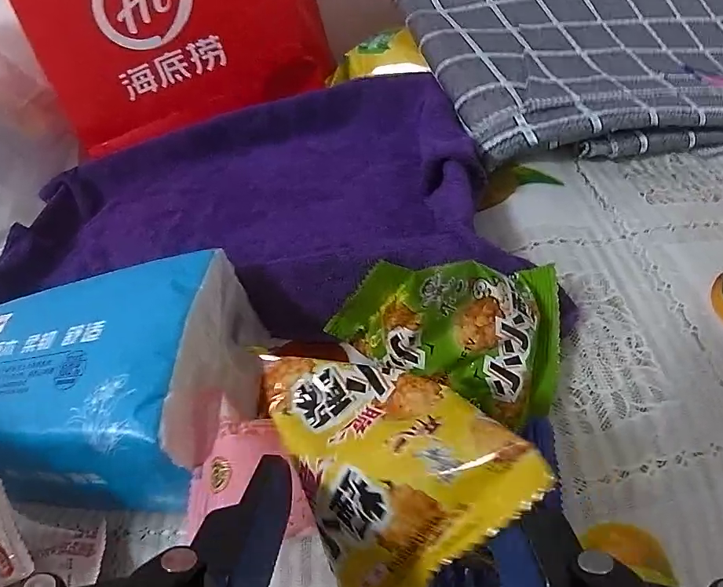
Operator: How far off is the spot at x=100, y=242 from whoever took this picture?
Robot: 334 millimetres
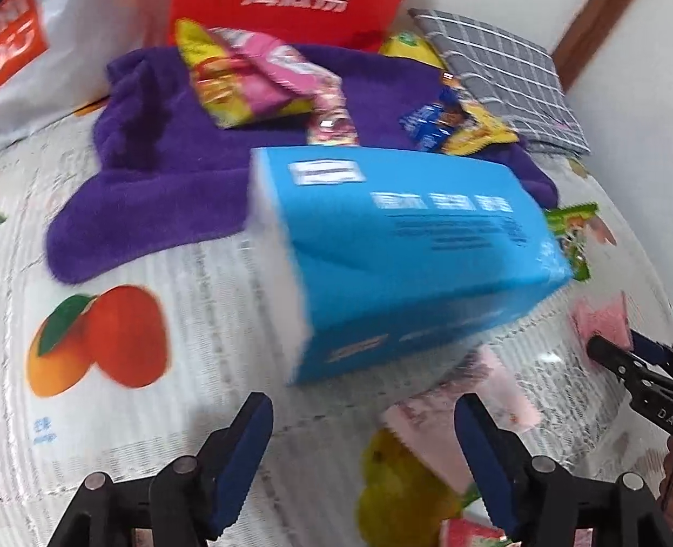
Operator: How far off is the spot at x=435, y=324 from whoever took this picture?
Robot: 131 millimetres
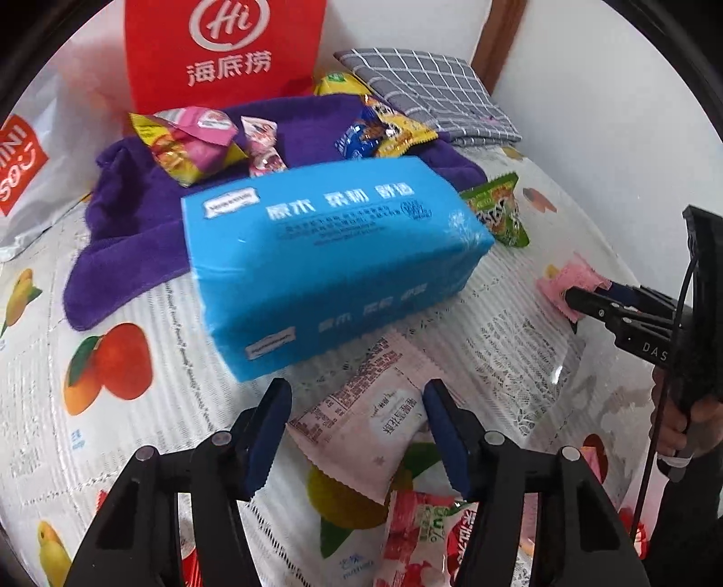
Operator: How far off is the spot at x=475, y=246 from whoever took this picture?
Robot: 136 millimetres
